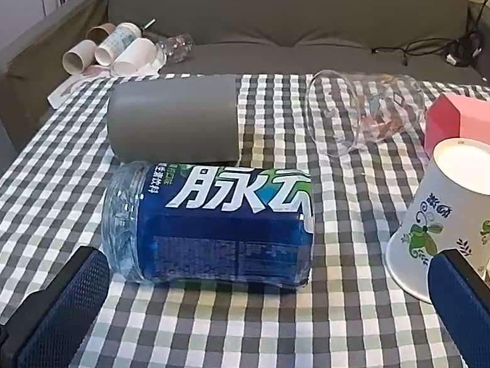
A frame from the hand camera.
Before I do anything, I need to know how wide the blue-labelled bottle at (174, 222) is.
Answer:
60 millimetres
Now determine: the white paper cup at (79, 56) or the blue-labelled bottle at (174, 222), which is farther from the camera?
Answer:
the white paper cup
